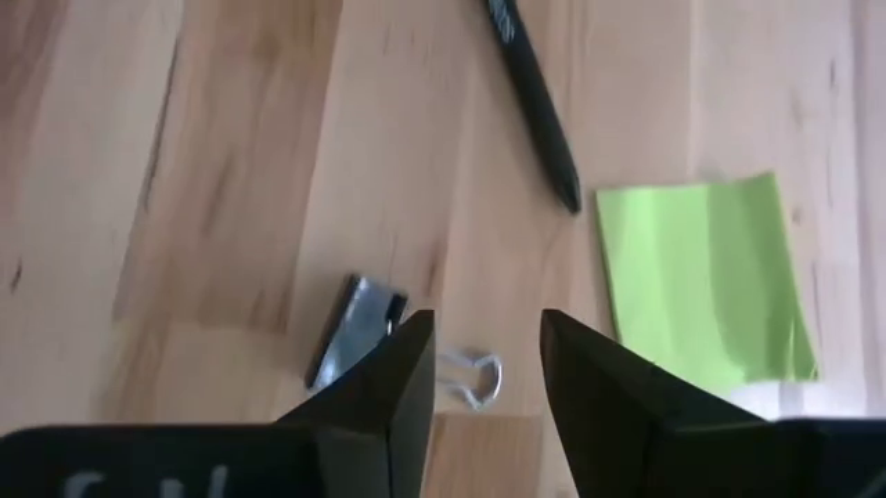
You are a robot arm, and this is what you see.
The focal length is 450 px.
<question>Looking at the wrist feed, should the fingers be moved up or down to point at the slim black pen near x=532, y=97?
(1) down
(2) up</question>
<answer>(2) up</answer>
<question>The gripper must shift which way to line up with the slim black pen near x=532, y=97, left or right?
(1) left
(2) right</question>
<answer>(2) right</answer>
<question>Along the approach axis only, how far from the fingertips to the slim black pen near x=532, y=97?
(1) 4 cm
(2) 9 cm
(3) 6 cm</question>
<answer>(3) 6 cm</answer>
